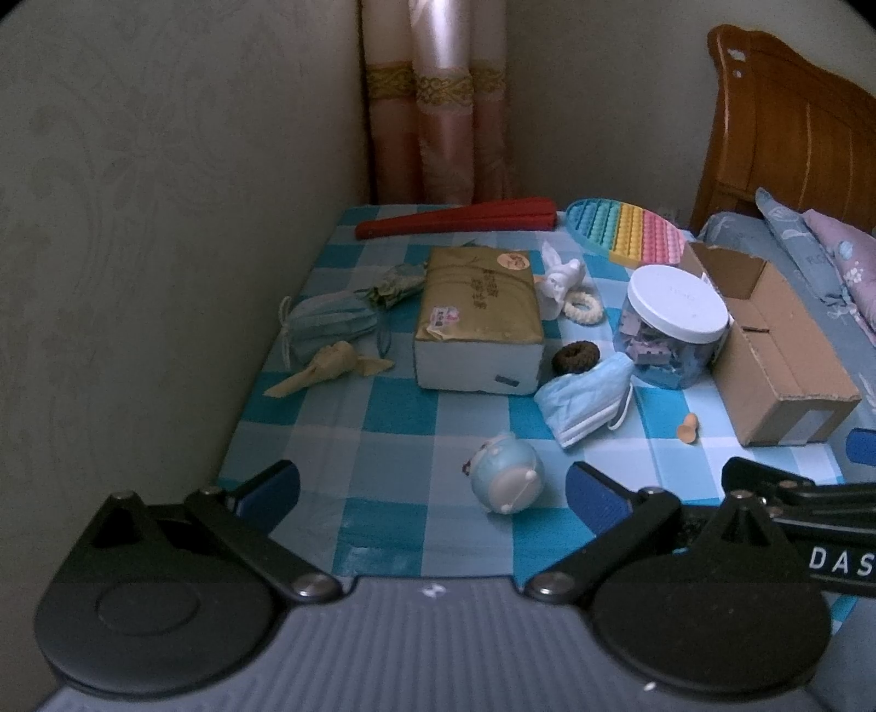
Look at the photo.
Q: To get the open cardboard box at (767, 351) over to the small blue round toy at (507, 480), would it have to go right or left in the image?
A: Left
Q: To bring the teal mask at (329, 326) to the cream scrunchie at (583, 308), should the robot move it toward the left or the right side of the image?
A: Right
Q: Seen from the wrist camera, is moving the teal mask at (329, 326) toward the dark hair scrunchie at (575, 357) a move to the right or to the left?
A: Right
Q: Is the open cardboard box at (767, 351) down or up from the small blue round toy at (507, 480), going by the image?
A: Up
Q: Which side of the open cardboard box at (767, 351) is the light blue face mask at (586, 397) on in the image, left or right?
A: Left
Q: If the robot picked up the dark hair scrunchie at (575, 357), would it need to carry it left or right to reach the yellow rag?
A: Left
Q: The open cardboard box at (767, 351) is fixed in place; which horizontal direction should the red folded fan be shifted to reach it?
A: Right
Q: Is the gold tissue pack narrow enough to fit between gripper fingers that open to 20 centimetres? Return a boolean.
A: True
